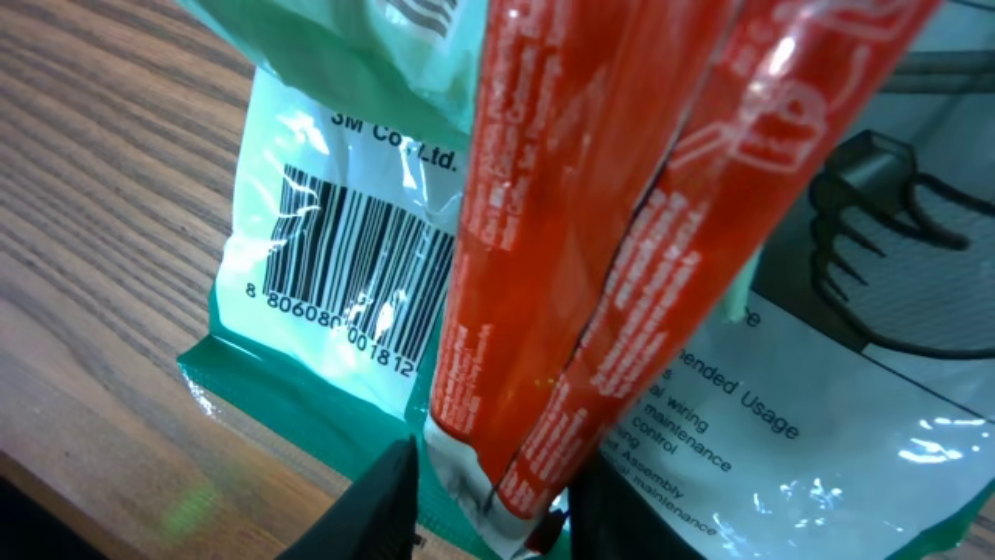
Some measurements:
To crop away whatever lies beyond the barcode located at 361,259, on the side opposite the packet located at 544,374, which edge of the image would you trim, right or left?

Left.

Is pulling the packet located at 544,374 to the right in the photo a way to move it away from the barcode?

Yes.

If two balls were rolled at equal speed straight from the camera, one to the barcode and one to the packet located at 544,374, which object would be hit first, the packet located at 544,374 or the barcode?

The packet.

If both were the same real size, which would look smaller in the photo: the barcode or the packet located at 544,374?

The barcode.

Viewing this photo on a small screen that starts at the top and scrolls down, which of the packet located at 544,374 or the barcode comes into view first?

The barcode.

